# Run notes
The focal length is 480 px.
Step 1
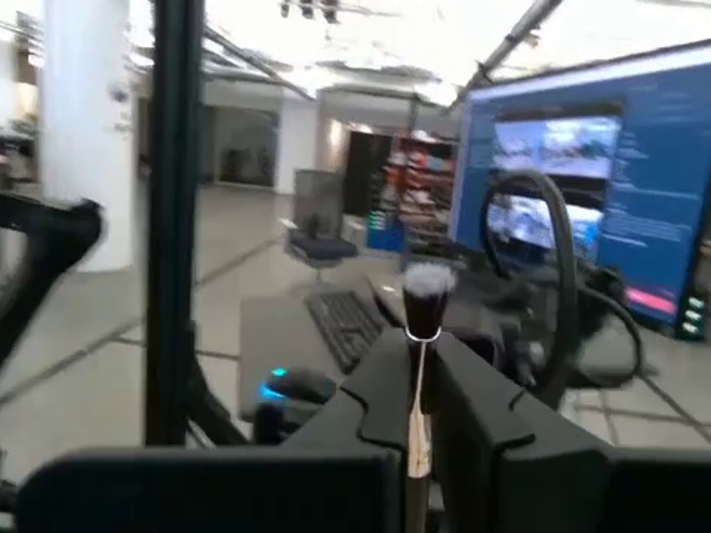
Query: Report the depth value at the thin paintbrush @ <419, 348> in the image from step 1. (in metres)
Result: 0.10m.
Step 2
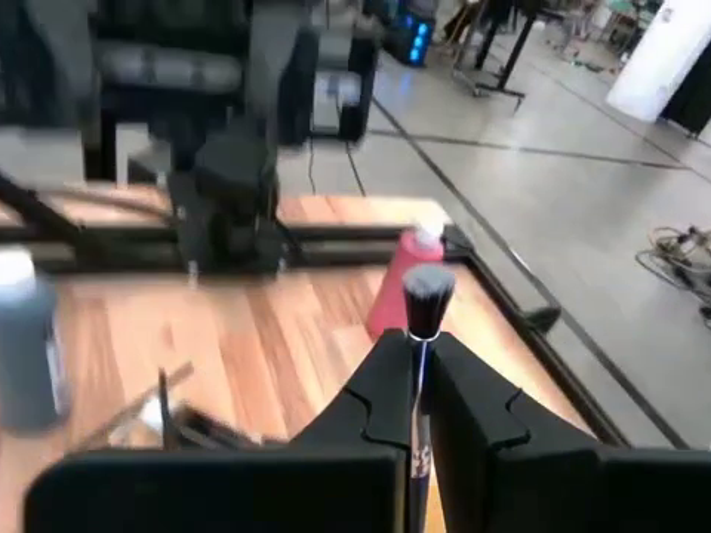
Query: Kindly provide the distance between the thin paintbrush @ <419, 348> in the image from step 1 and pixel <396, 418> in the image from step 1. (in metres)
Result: 0.03m.
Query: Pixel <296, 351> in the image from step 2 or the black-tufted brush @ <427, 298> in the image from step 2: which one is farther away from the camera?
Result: Pixel <296, 351> in the image from step 2.
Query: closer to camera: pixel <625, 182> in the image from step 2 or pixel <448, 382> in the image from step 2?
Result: Pixel <448, 382> in the image from step 2.
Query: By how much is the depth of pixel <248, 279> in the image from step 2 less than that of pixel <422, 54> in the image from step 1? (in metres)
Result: 4.08m.
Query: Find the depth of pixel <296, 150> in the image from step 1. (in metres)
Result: 5.17m.
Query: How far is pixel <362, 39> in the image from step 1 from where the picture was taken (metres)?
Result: 4.72m.
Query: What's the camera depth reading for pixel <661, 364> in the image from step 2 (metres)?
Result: 2.24m.
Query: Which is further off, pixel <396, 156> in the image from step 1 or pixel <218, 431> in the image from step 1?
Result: Pixel <396, 156> in the image from step 1.
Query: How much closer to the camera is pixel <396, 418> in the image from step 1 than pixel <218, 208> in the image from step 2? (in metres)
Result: 0.49m.
